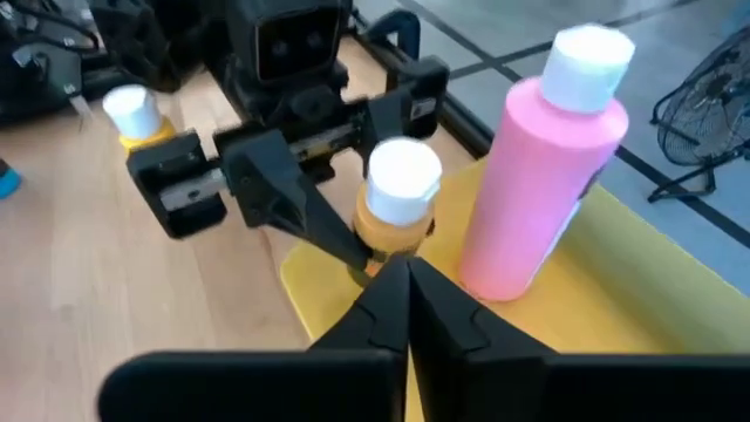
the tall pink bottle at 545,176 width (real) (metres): 0.041
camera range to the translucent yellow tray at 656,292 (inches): 8.2
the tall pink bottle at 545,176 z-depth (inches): 5.7
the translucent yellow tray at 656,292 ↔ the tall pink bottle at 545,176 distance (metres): 0.127
